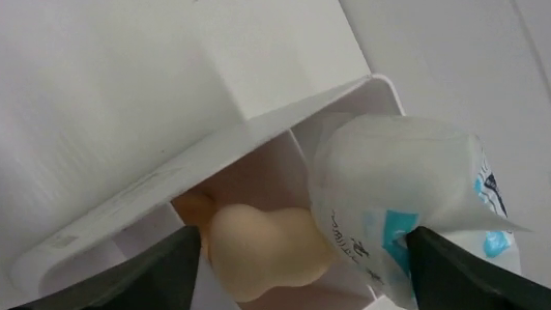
To bring the peach sponge at (267, 252) over to the white-blue packet at (407, 200), does the robot need to move it down or up in the image? -> Up.
Can you tell if your hand is to the right of the white-blue packet at (407, 200)? -> No.
Quick one: in the image, is the white-blue packet at (407, 200) right of the peach sponge at (267, 252) or left of it? -> Right.
